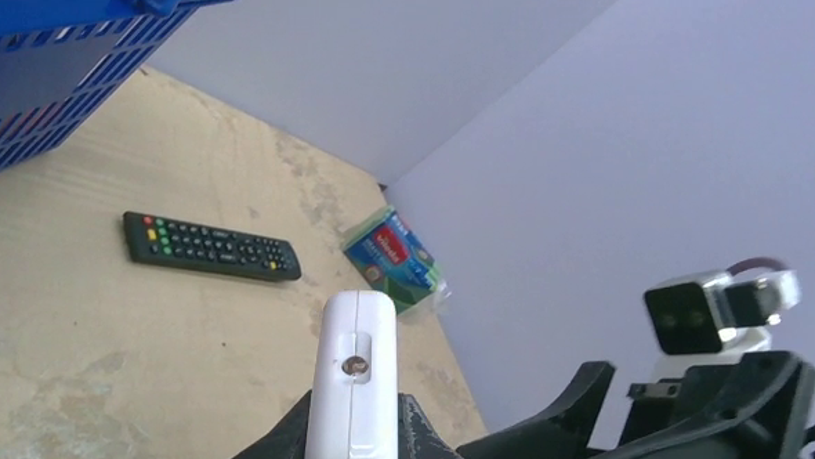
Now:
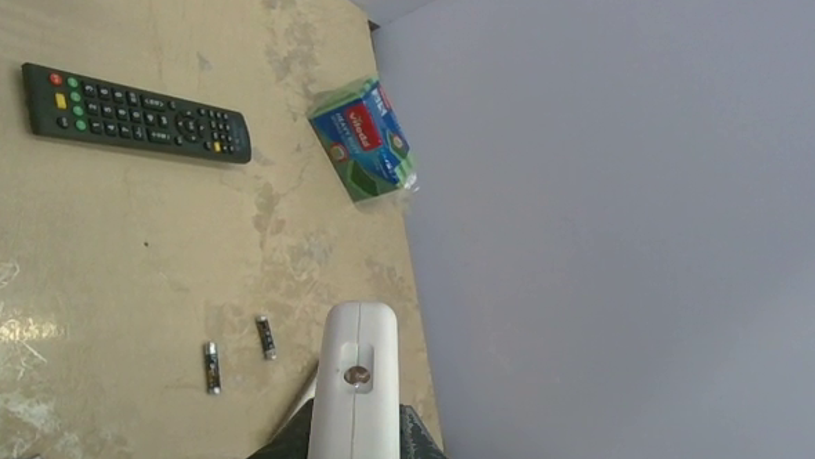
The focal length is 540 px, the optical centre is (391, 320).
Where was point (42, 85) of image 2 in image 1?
[138, 225]
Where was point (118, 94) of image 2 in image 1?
[193, 229]
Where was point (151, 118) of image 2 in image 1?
[219, 245]
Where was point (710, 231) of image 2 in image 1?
[728, 262]
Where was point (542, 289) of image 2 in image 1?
[590, 361]
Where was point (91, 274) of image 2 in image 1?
[182, 367]
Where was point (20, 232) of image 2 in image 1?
[124, 333]
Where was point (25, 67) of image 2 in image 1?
[125, 214]
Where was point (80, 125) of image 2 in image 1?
[167, 250]
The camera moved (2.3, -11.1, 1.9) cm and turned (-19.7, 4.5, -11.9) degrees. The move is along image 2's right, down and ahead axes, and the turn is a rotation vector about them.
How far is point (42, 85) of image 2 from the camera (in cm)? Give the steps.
In image 1: (138, 225)
Lens distortion: small
Without the rotation = (138, 225) rotated by (19.7, -4.5, 11.9) degrees = (91, -66)
Shift in y = -66 - 85 = -151 px
Pixels from centre = -66 - 320 = -386 px
Depth = (focal length * move down - pixels from centre * move ahead) / shift = (540 * (-11.1) - (-386) * 1.9) / (-151) = (-5994 - (-733.4)) / (-151) = -5260.6 / (-151) = 34.8 cm
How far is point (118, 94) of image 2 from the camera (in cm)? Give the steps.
In image 1: (193, 229)
Lens distortion: small
Without the rotation = (193, 229) rotated by (19.7, -4.5, 11.9) degrees = (159, -43)
Shift in y = -43 - 94 = -137 px
Pixels from centre = -43 - 320 = -363 px
Depth = (focal length * move down - pixels from centre * move ahead) / shift = (540 * (-11.1) - (-363) * 1.9) / (-137) = (-5994 - (-689.7)) / (-137) = -5304.3 / (-137) = 38.7 cm
